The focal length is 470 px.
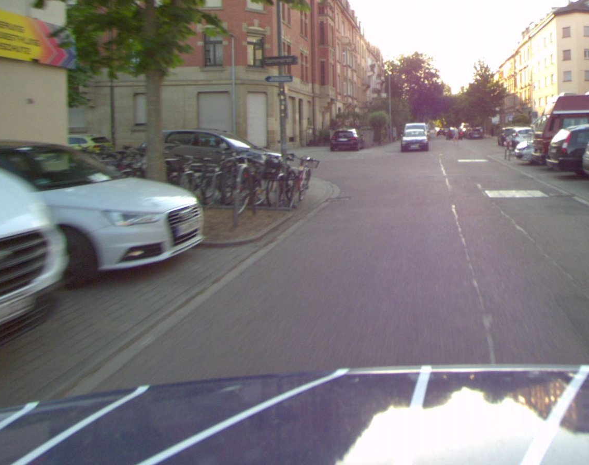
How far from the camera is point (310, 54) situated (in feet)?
124

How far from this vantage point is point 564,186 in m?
11.1

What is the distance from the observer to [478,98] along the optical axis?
5316 centimetres

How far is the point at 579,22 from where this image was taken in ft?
160

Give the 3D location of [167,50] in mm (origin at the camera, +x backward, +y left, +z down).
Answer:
(-7750, 1937, -2856)

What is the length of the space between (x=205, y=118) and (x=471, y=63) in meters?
39.4

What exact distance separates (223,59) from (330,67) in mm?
13527

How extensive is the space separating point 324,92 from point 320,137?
13.7ft

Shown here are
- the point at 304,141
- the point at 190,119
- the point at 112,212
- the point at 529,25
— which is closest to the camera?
the point at 112,212

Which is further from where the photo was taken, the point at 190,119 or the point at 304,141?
the point at 304,141

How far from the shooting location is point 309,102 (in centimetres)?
3852

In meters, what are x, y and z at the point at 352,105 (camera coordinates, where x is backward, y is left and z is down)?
(-58.04, -6.98, -15.64)

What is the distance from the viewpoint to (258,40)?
29667mm

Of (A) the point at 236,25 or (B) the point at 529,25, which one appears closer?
(A) the point at 236,25

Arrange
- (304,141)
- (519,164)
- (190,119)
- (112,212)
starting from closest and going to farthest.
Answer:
(112,212) → (519,164) → (190,119) → (304,141)

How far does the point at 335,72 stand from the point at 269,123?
15.2 m

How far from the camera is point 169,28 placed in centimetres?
811

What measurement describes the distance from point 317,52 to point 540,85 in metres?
42.3

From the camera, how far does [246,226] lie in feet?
27.7

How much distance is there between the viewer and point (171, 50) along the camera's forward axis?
8.55m

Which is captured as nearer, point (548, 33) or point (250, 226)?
point (250, 226)

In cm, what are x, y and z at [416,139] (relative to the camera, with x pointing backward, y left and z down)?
(-2716, -719, -537)

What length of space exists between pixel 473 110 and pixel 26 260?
71.9m
